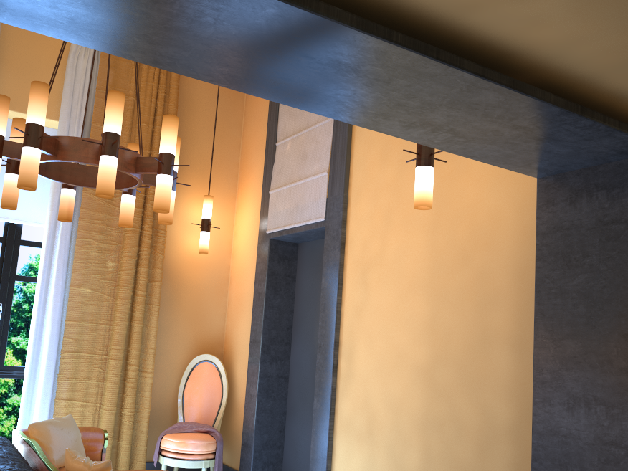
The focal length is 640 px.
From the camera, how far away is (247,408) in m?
5.27

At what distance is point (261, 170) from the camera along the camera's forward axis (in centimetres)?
579

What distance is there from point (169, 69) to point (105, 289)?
3.67 metres

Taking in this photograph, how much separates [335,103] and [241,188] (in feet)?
13.2

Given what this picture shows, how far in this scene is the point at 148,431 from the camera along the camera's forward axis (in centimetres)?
545

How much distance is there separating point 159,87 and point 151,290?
1803 mm

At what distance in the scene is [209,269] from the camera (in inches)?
233

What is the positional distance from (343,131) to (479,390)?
2178 millimetres

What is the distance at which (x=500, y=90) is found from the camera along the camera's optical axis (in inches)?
77.4

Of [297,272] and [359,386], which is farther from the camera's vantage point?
[297,272]

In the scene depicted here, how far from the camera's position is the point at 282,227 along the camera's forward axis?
204 inches

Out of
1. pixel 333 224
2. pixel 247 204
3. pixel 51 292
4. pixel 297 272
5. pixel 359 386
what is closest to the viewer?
pixel 359 386

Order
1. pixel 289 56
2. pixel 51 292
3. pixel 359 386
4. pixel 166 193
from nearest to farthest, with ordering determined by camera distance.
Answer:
pixel 289 56, pixel 166 193, pixel 359 386, pixel 51 292

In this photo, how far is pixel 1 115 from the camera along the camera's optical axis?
3312 millimetres

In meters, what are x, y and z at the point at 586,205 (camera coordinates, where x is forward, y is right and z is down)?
(2.65, 1.12, -0.12)

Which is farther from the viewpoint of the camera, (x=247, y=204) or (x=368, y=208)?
(x=247, y=204)

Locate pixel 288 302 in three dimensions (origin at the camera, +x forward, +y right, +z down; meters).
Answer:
(5.41, -0.22, 0.57)

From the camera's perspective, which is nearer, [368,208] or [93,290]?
[368,208]

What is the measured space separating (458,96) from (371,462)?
261cm

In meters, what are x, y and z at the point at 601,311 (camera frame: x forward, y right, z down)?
(2.51, 1.13, 0.30)

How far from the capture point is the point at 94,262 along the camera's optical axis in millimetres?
5217

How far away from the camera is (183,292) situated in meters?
5.76

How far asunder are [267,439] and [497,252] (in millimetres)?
2788
